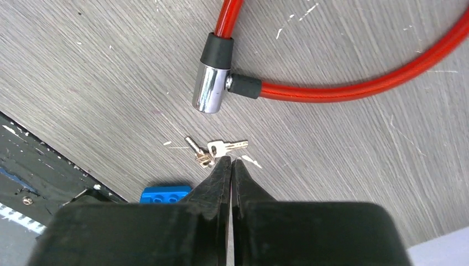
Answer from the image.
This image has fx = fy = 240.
The width across the chrome cylinder works out to 2.4 centimetres.
The distance of the small key near column 220, row 148 from the chrome cylinder near column 209, row 91 is about 7.3 centimetres.
The span of the chrome cylinder along its longest direction is 3.8 centimetres.
